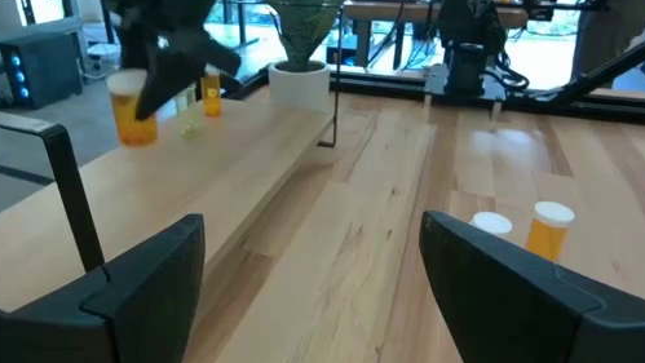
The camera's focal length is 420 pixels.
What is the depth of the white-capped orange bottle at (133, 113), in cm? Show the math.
True size ≈ 7.5 cm
Endpoints: (123, 70), (141, 145)
Apparent size = sqrt((141 - 123)^2 + (145 - 70)^2) = 77 px
Distance from the camera = focal length * true size / apparent size = 420 * 7.5 / 77 = 40.9 cm
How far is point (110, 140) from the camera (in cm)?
260.6
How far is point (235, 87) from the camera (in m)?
0.73
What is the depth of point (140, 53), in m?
0.40
